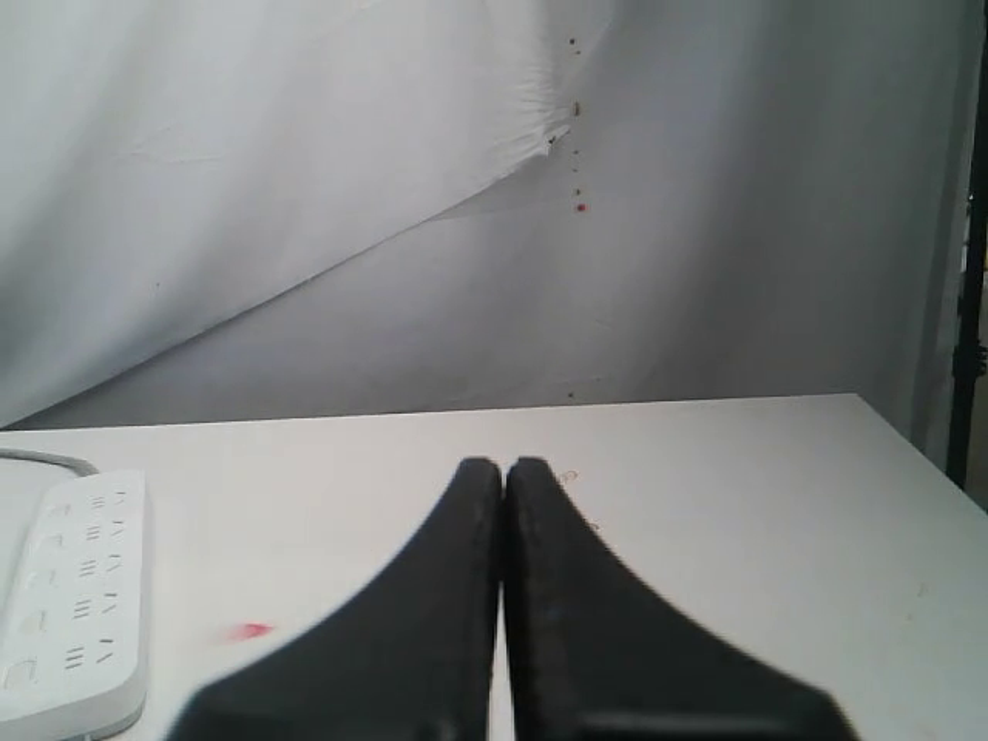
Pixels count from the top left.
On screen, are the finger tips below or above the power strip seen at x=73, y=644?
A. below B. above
B.
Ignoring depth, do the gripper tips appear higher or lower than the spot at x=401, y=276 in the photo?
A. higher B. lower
B.
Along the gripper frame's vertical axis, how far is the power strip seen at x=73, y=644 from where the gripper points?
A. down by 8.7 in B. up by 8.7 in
A.
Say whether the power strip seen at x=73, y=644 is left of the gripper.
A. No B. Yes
B.
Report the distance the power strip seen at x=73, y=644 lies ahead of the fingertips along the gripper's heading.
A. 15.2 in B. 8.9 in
B.
